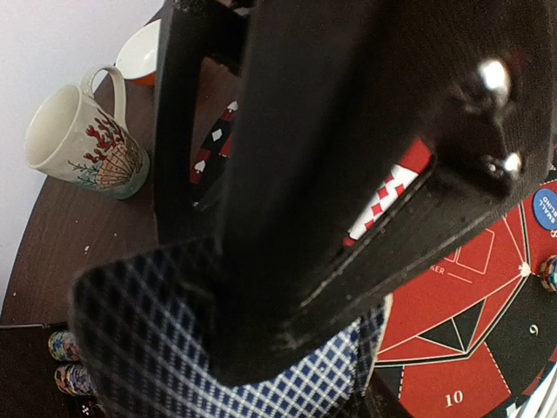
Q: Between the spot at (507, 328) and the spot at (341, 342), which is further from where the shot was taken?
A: That would be the spot at (507, 328).
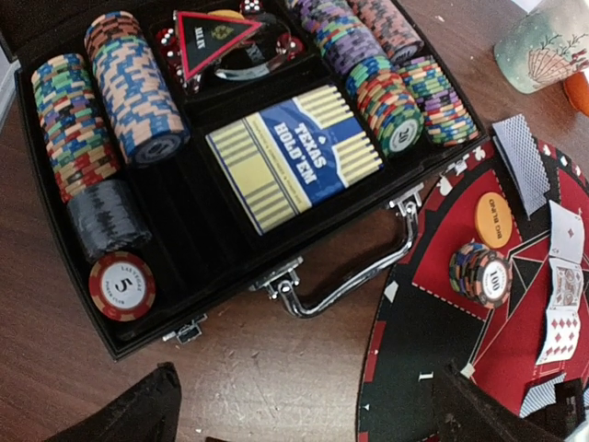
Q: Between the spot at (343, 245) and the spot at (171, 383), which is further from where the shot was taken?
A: That would be the spot at (343, 245).
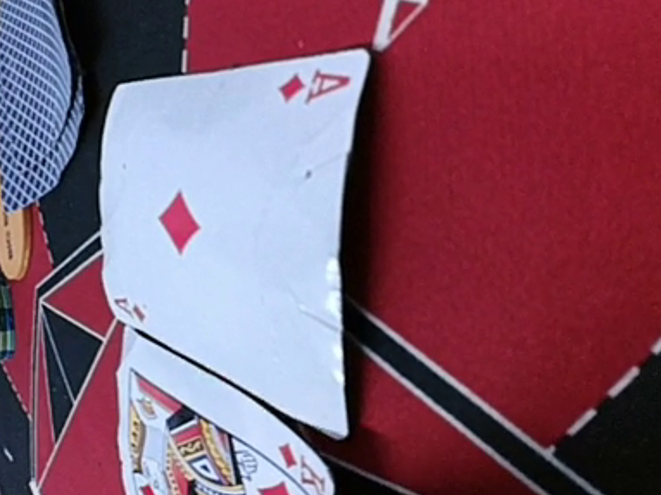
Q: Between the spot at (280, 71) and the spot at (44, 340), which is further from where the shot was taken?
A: That would be the spot at (44, 340).
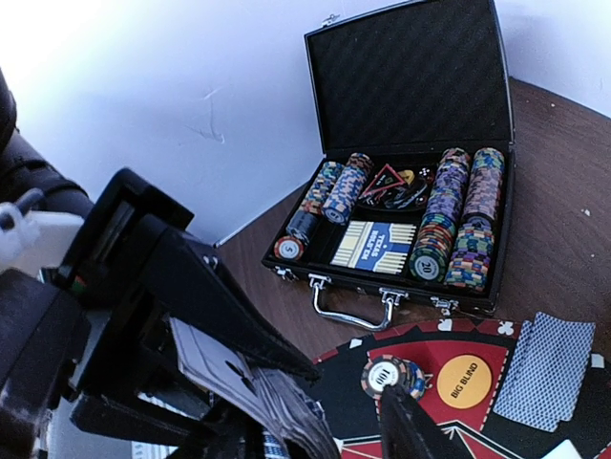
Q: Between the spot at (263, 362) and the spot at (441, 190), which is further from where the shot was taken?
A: That would be the spot at (441, 190).
